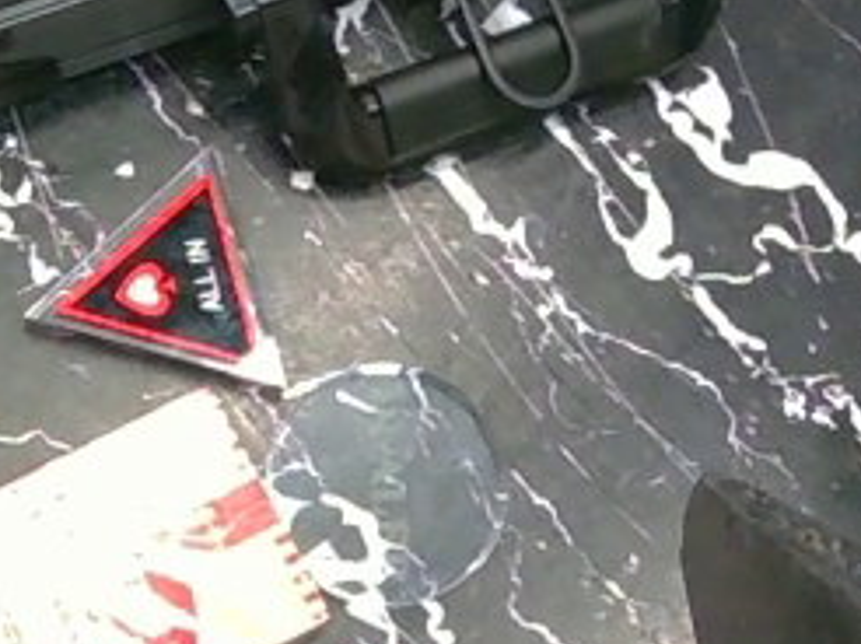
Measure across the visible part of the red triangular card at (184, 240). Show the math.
Real span ≈ 5.6 cm
Opposite edges: (155, 350), (206, 157)
Span in the image = √((206 - 155)² + (350 - 157)²) = 200 px
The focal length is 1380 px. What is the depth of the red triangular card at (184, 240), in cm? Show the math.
Depth = focal length × real span / span in the image = 1380 × 5.6 / 200 = 38.6 cm
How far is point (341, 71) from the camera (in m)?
0.360
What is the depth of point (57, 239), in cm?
37.1
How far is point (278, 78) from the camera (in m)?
0.359
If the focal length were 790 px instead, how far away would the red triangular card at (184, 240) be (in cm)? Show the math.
Depth = focal length × real span / span in the image = 790 × 5.6 / 200 = 22.1 cm
